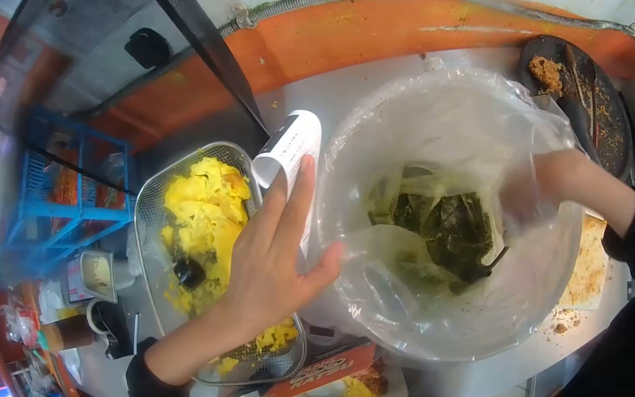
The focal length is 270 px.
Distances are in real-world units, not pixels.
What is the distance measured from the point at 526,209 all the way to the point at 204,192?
452mm

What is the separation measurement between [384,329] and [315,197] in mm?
121

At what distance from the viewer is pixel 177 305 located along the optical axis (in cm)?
44.3

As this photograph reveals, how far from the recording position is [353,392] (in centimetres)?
35.3

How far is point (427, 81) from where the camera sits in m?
0.21

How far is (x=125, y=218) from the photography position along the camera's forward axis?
0.49m

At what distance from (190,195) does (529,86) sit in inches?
25.85

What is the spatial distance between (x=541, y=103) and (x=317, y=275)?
284 mm

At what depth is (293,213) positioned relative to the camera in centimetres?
17.0

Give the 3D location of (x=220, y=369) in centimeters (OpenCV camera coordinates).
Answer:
(-17.7, 28.8, 37.3)

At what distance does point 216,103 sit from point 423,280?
507 millimetres

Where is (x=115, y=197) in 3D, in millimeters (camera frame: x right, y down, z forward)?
(-543, -11, 566)

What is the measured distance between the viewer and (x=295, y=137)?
6.41 inches

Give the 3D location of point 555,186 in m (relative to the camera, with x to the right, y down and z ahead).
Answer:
(0.172, -0.012, 0.138)

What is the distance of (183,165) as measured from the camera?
41.5 centimetres

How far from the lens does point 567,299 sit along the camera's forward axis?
316mm

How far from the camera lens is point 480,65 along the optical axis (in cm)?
42.4
